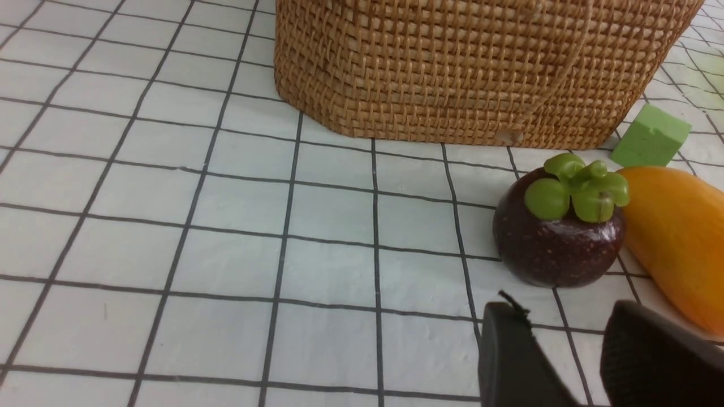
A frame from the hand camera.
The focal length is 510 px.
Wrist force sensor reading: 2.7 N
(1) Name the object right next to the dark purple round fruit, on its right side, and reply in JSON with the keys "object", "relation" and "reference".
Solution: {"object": "orange-yellow fruit", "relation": "next to", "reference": "dark purple round fruit"}
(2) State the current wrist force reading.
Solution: 2.7 N
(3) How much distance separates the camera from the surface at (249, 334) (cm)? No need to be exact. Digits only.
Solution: 23
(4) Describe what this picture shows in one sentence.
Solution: A woven basket, a dark purple mangosteen-like fruit with a green top, an orange-yellow fruit and a green block sit on a white surface with a dark grid, with dark gripper fingers at the bottom edge.
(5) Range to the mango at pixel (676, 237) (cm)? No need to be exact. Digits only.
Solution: 27
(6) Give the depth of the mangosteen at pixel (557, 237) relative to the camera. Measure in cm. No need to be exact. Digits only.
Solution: 25
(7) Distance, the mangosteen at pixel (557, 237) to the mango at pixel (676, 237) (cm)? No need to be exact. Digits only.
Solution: 7
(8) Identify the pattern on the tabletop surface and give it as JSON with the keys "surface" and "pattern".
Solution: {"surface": "tabletop", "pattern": "grid of dark lines on white"}
